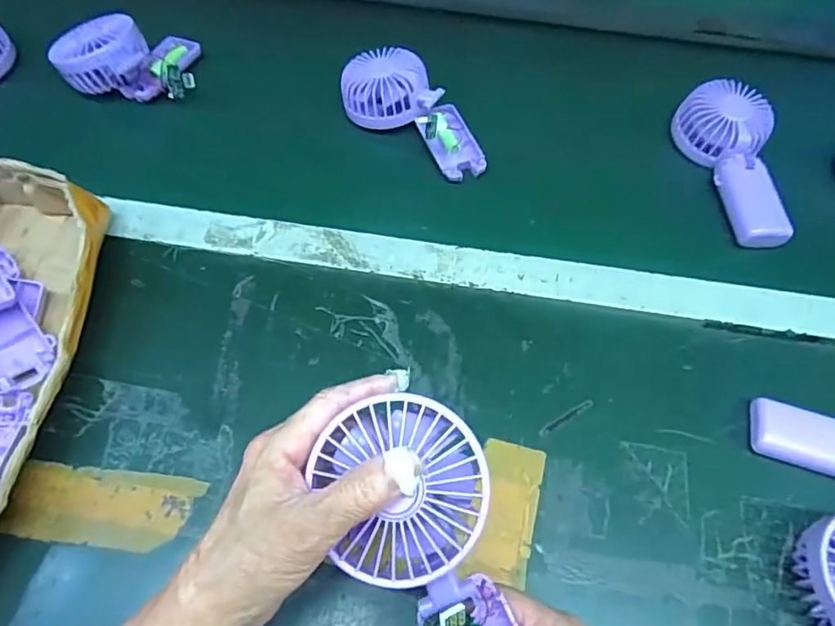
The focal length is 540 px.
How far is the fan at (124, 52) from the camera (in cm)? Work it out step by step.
Opposite edges: (47, 55), (194, 76)
Real size ≈ 15.2 cm
Size in pixels = √((194 - 47)² + (76 - 55)²) = 148 px
Depth = focal length × real size / size in pixels = 540 × 15.2 / 148 = 55.5 cm
